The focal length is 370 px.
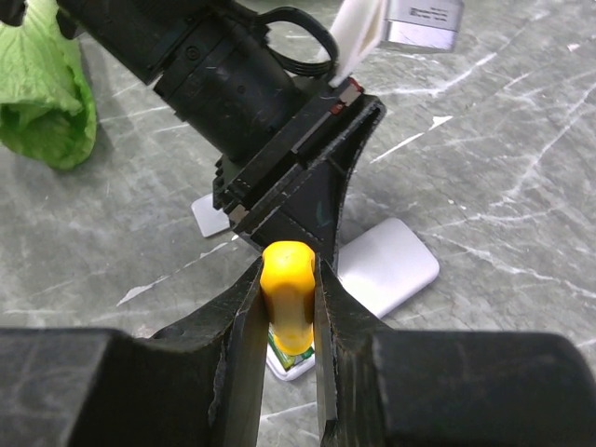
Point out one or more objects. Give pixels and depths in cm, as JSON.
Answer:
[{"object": "yellow screwdriver", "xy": [287, 296], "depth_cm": 11.2}]

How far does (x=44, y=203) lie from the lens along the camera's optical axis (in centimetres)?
30.6

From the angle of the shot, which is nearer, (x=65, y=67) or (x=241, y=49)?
(x=241, y=49)

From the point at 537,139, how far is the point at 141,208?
1.164ft

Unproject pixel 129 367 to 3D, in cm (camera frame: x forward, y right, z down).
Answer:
(4.1, -2.0, 1.7)

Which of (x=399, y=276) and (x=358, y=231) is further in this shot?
(x=358, y=231)

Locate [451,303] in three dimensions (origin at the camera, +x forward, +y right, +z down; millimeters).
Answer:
(258, 103, 58)

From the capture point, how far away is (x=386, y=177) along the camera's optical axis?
1.025 feet

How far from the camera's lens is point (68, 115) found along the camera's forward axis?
1.086 ft

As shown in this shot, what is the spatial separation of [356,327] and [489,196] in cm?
26.4

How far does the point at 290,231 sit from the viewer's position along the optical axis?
206 millimetres

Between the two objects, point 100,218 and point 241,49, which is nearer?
point 241,49

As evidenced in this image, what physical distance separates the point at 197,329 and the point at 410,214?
24.1 cm

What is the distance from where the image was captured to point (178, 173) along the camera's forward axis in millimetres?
318

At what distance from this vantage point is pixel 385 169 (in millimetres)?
316

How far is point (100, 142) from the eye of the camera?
337 millimetres

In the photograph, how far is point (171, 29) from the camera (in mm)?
156
